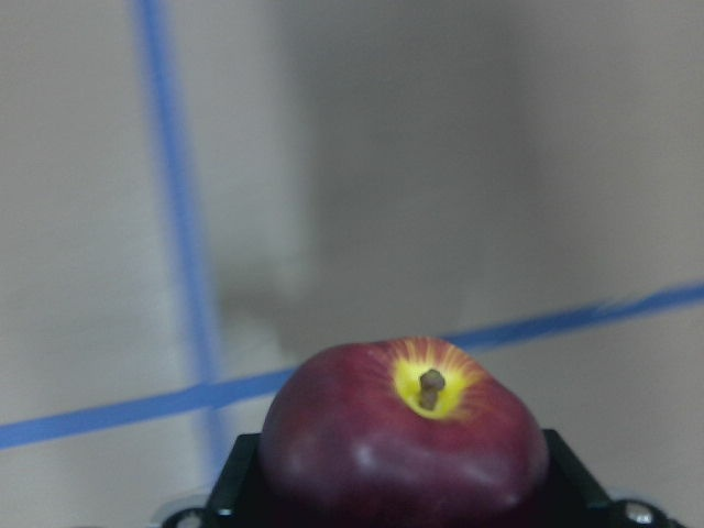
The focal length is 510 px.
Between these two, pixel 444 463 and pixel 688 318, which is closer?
pixel 444 463

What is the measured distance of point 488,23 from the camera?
7.97 inches

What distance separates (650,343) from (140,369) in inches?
8.78

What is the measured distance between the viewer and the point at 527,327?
0.224m

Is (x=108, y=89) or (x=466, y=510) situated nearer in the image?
(x=466, y=510)

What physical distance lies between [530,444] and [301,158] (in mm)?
131

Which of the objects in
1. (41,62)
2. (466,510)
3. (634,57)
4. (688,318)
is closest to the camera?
(466,510)

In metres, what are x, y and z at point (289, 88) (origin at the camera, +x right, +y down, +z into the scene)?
(-0.025, -0.068, 0.197)

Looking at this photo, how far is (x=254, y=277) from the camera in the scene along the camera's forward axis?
206mm

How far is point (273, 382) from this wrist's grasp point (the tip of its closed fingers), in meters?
0.071

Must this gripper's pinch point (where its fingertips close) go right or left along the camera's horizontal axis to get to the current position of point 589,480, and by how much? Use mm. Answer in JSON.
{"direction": "right", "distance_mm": 42}

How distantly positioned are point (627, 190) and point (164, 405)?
0.215 meters

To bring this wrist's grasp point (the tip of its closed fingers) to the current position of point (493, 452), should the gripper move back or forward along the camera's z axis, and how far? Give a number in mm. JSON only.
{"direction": "back", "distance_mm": 43}

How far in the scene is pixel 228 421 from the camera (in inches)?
8.37

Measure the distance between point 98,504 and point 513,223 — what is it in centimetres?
20.9

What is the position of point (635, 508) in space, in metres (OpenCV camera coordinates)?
(0.057, 0.050, 0.104)

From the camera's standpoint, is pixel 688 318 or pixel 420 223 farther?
pixel 688 318

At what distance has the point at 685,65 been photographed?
215mm

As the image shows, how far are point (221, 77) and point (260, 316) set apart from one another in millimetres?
94

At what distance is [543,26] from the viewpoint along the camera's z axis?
20.6 centimetres

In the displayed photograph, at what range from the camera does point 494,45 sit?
0.670 ft

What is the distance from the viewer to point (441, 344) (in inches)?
5.57

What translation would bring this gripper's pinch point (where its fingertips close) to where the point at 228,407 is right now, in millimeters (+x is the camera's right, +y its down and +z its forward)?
(-65, 1, 52)

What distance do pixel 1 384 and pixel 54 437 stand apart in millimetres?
29

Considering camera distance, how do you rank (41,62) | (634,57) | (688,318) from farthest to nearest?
(688,318)
(634,57)
(41,62)

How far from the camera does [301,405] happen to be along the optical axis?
12.4 cm

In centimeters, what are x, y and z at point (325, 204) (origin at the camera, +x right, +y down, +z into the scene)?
(-1.2, -2.5, 20.5)
